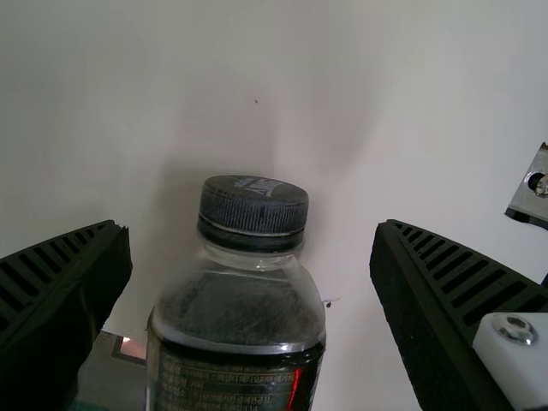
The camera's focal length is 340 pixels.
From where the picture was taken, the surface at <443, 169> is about 15.6 centimetres away.
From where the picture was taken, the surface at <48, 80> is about 13.8 centimetres away.
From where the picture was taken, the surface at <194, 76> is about 14.0 centimetres away.
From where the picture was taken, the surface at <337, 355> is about 18.1 centimetres away.
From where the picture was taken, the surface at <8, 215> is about 15.2 centimetres away.
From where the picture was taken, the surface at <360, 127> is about 14.9 centimetres away.
